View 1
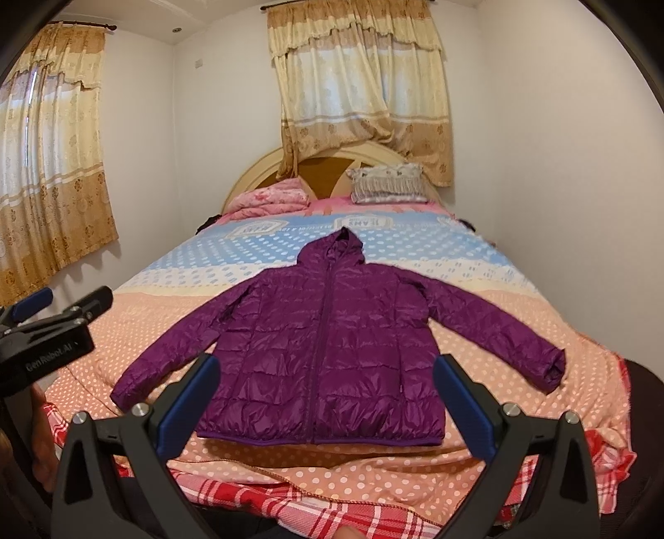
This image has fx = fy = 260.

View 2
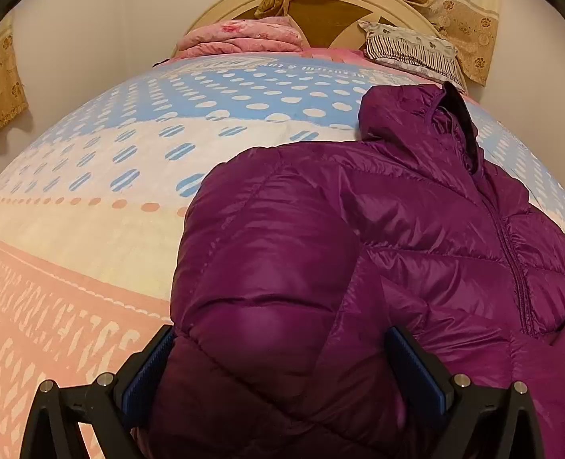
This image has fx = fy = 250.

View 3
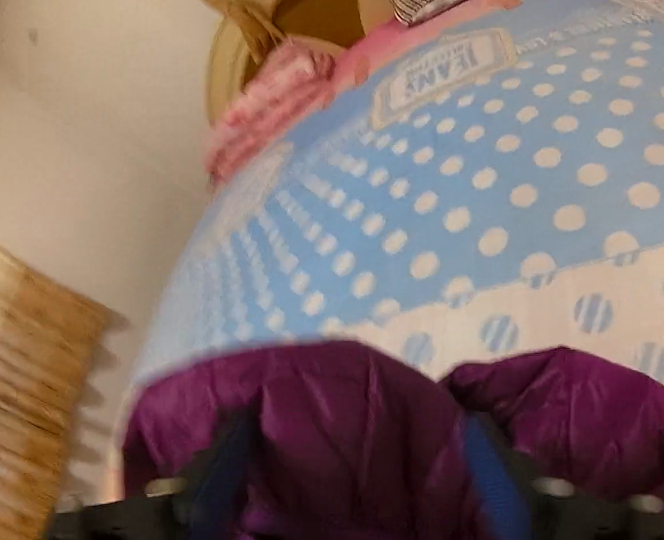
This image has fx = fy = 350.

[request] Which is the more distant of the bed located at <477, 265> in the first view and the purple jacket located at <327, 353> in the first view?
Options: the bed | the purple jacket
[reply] the bed
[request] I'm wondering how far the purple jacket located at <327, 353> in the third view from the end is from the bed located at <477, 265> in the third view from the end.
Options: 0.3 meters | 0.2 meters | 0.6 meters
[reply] 0.6 meters
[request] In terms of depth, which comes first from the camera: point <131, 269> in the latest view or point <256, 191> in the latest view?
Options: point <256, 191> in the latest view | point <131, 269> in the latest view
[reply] point <256, 191> in the latest view
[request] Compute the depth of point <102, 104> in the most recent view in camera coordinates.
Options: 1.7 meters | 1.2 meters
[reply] 1.7 meters
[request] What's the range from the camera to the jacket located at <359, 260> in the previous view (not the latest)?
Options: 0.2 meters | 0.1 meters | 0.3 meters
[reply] 0.1 meters
